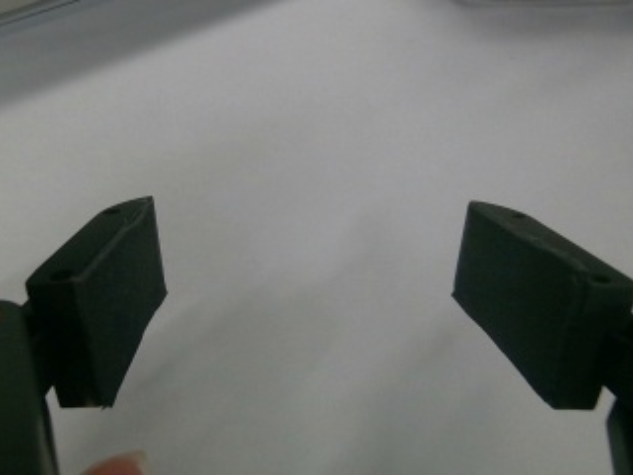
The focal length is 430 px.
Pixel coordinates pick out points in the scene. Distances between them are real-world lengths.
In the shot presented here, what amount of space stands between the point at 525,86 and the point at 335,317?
14.4cm

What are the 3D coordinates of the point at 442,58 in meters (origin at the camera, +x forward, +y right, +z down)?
(0.201, 0.057, -0.082)

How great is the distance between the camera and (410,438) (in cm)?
12.0

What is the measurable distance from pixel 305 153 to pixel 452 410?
0.324 ft

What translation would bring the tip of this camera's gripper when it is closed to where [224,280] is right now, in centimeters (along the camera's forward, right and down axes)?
(2.5, -2.5, 1.8)

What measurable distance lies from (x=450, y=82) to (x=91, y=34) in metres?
0.156

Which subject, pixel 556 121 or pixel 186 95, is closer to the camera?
pixel 186 95

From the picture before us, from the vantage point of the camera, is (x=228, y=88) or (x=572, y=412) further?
(x=228, y=88)

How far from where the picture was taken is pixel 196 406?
0.114 meters

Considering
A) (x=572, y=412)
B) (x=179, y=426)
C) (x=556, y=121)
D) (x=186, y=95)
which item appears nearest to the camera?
(x=179, y=426)

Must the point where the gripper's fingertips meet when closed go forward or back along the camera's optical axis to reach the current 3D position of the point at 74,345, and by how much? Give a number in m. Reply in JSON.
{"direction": "back", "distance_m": 0.041}

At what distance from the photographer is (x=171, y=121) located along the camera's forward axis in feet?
0.523

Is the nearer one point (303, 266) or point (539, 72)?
point (303, 266)

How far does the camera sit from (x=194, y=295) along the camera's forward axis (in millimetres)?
129

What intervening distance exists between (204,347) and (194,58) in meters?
0.123

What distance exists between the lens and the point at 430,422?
0.403 ft

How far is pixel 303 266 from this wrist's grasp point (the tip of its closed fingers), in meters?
0.035

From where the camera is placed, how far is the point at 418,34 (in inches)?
8.14

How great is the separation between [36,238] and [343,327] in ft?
0.329

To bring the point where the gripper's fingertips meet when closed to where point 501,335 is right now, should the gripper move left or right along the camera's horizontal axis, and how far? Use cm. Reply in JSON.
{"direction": "right", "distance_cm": 4.4}

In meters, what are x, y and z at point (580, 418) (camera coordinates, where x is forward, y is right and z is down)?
(0.131, 0.076, 0.053)

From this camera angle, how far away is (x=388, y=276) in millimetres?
143

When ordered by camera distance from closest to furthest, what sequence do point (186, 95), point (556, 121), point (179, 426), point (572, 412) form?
point (179, 426) → point (572, 412) → point (186, 95) → point (556, 121)

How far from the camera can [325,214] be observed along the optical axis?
0.494 ft

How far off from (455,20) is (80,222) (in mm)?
196

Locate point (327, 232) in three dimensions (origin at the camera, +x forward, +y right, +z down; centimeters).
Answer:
(14.7, 0.3, -0.2)

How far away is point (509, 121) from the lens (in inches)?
7.37
